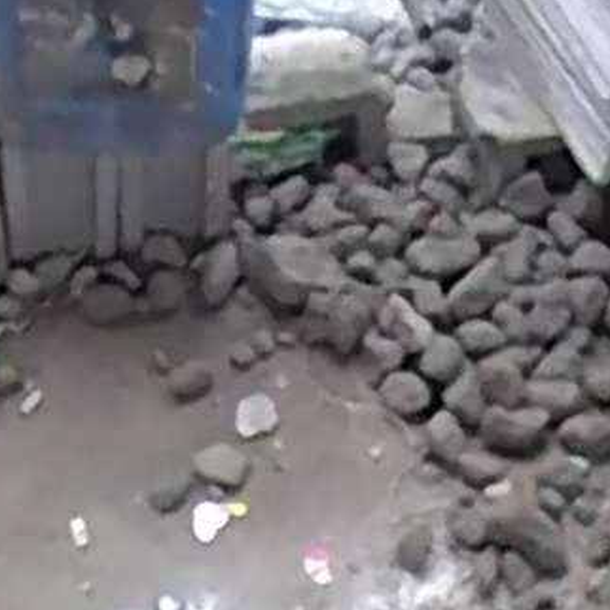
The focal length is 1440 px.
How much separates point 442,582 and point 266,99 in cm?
66.4

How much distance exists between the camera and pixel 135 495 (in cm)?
145.9

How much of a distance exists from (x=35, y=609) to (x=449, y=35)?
1.115 m

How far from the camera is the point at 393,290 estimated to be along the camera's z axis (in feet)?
5.480

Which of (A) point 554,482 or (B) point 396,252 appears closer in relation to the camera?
(A) point 554,482

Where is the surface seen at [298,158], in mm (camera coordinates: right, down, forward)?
(-8, -182, 1784)

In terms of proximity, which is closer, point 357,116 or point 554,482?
point 554,482

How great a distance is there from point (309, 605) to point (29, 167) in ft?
1.956

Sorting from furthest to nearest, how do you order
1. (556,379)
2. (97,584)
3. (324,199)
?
(324,199) → (556,379) → (97,584)

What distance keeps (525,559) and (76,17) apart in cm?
68.8

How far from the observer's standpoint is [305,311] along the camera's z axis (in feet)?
5.405

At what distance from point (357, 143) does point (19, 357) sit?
51.3cm

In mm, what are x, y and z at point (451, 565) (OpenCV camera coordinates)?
(143, 254, 1403)

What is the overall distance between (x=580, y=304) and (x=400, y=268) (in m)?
0.212

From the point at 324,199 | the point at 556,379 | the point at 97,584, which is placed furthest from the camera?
the point at 324,199

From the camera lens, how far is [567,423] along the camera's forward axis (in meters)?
1.530

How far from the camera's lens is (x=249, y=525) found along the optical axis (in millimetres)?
1451

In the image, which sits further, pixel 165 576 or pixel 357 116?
pixel 357 116

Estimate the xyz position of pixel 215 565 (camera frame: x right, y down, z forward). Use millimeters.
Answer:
(-88, 256, 1408)

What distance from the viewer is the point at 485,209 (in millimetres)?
1744

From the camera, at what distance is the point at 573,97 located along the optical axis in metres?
1.643

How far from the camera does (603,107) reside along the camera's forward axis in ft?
5.215

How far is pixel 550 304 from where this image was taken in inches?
64.71
